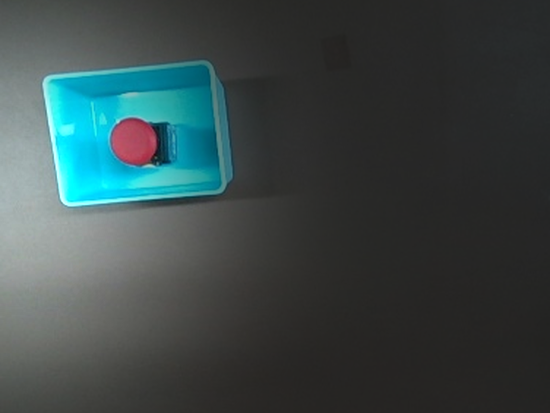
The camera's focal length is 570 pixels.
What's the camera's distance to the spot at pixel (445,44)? 52.3 centimetres.
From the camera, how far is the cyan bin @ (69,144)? 51.8 centimetres.
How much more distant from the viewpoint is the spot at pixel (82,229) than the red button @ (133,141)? 9.1 centimetres.
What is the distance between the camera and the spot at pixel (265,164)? 55.1 centimetres.
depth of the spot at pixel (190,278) 56.8 centimetres.
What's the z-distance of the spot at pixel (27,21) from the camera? 56.7 centimetres.
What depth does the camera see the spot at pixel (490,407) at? 54.3 centimetres.
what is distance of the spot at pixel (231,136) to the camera 55.3 centimetres.
